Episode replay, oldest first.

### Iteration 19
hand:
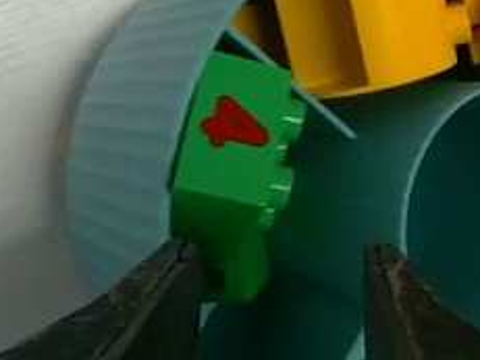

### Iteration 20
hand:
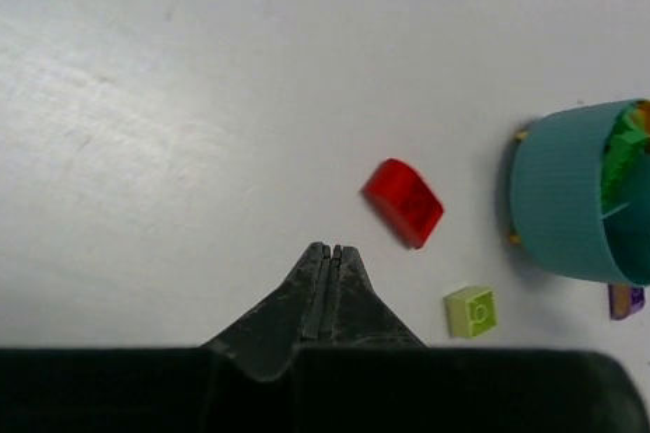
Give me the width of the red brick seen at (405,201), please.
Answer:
0.040 metres

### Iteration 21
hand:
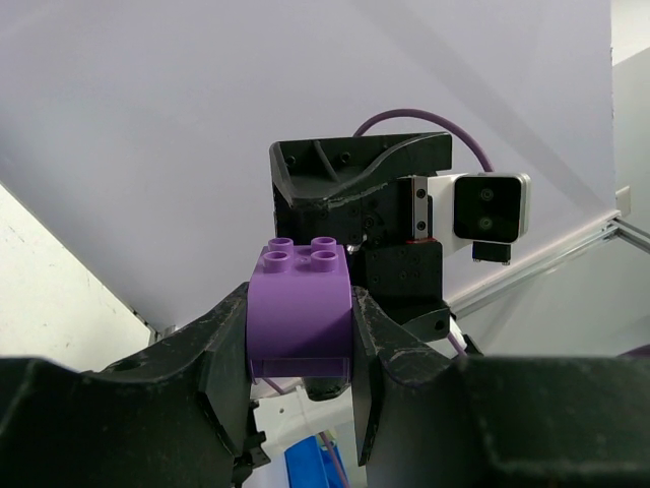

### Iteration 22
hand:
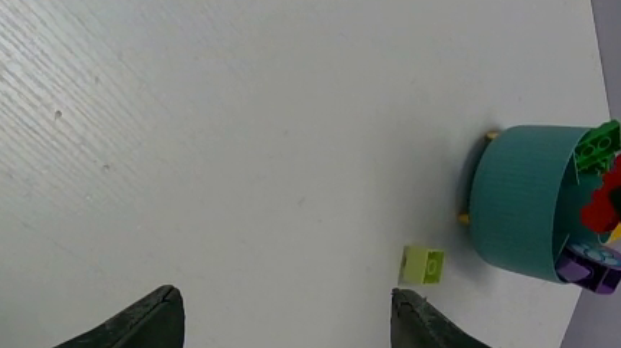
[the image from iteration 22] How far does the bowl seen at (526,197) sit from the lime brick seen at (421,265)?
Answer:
0.111 metres
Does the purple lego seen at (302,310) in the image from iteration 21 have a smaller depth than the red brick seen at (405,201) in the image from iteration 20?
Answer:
Yes
